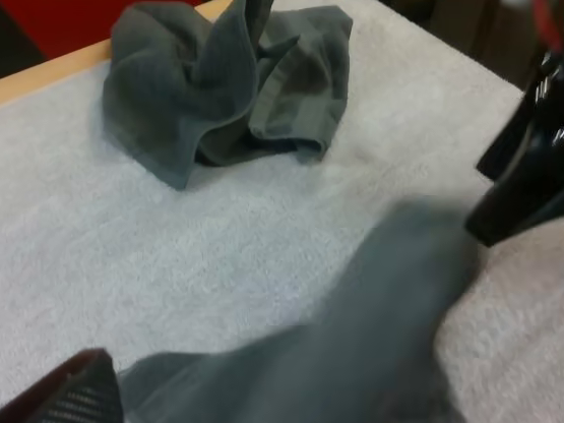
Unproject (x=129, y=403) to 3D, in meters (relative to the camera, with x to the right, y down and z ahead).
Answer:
(-0.106, 0.133, 0.437)

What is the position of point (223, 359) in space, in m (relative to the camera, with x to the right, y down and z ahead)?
(-0.044, 0.110, 0.461)

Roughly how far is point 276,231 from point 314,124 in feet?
0.445

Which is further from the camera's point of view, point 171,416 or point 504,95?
point 504,95

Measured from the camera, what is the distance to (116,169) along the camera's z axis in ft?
1.963

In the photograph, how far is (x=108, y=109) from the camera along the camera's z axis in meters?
0.621

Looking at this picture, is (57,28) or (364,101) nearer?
(364,101)

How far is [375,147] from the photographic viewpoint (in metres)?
0.606

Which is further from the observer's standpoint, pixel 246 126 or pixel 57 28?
pixel 57 28

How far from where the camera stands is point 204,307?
0.481 meters

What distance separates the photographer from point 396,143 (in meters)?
0.612

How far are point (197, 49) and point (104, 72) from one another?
133 mm

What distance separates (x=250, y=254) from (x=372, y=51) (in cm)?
31.9

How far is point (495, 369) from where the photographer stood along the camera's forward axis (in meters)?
0.462

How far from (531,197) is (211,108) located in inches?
13.65

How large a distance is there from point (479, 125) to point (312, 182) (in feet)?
0.662

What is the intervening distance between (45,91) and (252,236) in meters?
0.313

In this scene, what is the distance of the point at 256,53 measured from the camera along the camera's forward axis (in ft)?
2.079

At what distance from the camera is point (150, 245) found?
1.737 feet

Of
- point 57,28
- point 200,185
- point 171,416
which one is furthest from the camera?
point 57,28

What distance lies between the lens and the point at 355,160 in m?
0.591

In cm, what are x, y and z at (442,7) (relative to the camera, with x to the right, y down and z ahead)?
(41.8, -53.0, 161.0)

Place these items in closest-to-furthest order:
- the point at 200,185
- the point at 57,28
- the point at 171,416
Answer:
the point at 171,416 < the point at 200,185 < the point at 57,28
